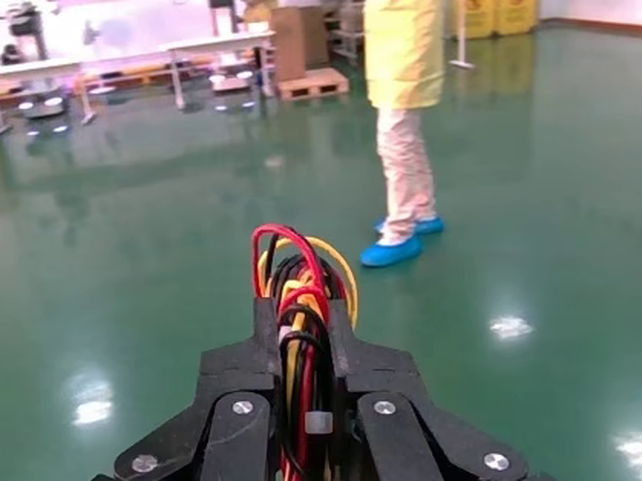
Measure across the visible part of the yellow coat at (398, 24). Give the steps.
True size ≈ 31.9 cm
Endpoints: (364, 23), (442, 26)
Apparent size = sqrt((442 - 364)^2 + (26 - 23)^2) = 78 px
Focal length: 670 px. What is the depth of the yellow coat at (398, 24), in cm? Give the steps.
Depth = focal length * true size / apparent size = 670 * 31.9 / 78 = 274.0 cm
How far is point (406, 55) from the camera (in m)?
2.744
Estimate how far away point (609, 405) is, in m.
1.962
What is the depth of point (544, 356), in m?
2.224
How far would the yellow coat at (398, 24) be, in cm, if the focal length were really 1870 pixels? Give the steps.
Depth = focal length * true size / apparent size = 1870 * 31.9 / 78 = 764.8 cm
